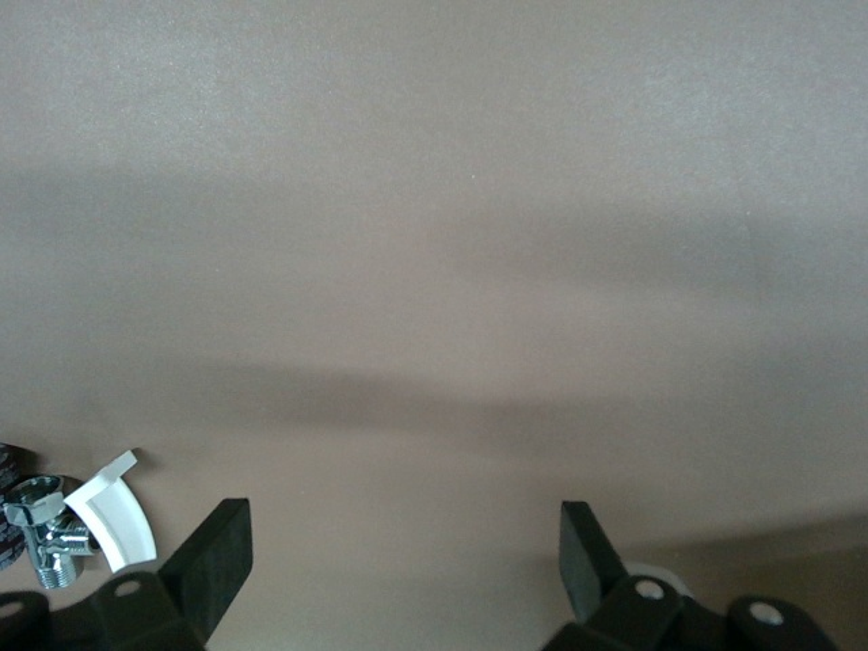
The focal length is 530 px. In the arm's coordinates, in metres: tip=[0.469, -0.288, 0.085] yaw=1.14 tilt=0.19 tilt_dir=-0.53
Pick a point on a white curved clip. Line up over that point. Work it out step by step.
White curved clip: at (103, 502)
Spot straight below the gripper: (420, 408)
Error right in the picture ~ -0.156 m
Error up in the picture ~ -0.043 m
Picture right, in the arm's axes = (cos(yaw), sin(yaw)) = (cos(1.14), sin(1.14)) = (0.418, 0.909)
Picture up, in the arm's axes = (-sin(yaw), cos(yaw)) = (-0.909, 0.418)
Move = error right * picture right + error up * picture up = -0.156 * (0.418, 0.909) + (-0.043) * (-0.909, 0.418) = (-0.026, -0.160) m
Goal = tip + move = (0.469, -0.288) + (-0.026, -0.160) = (0.443, -0.448) m
Distance to move = sqrt((-0.026)**2 + (-0.160)**2) = 0.162 m
Lined up already (within 0.02 m)? 0.162 >= 0.02, so no
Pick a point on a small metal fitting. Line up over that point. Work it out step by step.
Small metal fitting: at (56, 535)
Spot straight below the gripper: (420, 408)
Error right in the picture ~ -0.186 m
Error up in the picture ~ -0.063 m
Picture right, in the arm's axes = (cos(yaw), sin(yaw)) = (cos(1.14), sin(1.14)) = (0.418, 0.909)
Picture up, in the arm's axes = (-sin(yaw), cos(yaw)) = (-0.909, 0.418)
Move = error right * picture right + error up * picture up = -0.186 * (0.418, 0.909) + (-0.063) * (-0.909, 0.418) = (-0.020, -0.195) m
Goal = tip + move = (0.469, -0.288) + (-0.020, -0.195) = (0.449, -0.483) m
Distance to move = sqrt((-0.020)**2 + (-0.195)**2) = 0.196 m
Lined up already (within 0.02 m)? 0.196 >= 0.02, so no
